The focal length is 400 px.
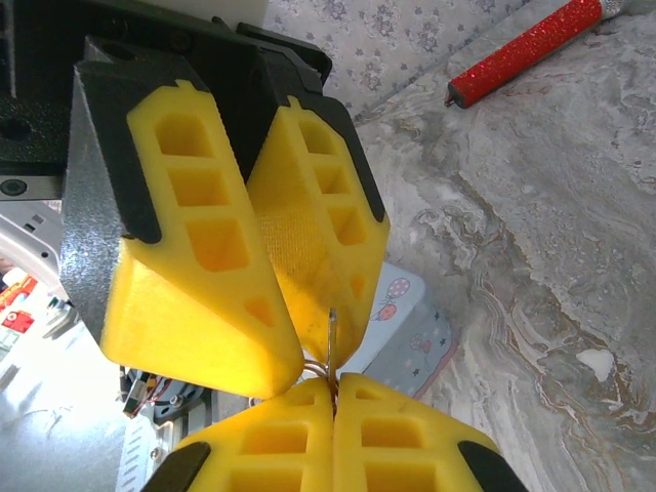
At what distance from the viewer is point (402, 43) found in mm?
675

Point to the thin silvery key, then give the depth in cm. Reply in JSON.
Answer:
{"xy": [331, 333], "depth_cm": 8.5}

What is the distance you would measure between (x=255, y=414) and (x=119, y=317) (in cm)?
3.0

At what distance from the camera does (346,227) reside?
104 millimetres

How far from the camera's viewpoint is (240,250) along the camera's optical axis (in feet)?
0.26

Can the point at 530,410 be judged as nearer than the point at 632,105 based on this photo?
Yes

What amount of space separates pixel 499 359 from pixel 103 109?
28.7 cm

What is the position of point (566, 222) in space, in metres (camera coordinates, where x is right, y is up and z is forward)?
(0.197, 0.020, 0.330)

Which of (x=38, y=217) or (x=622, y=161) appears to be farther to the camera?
(x=38, y=217)

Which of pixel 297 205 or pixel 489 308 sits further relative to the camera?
pixel 489 308

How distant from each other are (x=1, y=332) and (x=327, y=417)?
97.0 centimetres

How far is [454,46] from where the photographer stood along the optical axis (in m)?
0.70

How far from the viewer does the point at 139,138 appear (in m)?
0.07

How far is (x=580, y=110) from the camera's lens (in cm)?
41.1

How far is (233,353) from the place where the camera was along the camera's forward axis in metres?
0.07

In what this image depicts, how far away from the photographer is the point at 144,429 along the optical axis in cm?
42.9

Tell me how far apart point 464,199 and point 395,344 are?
214mm

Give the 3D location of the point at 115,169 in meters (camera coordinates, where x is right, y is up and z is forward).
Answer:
(-0.036, 0.013, 0.067)
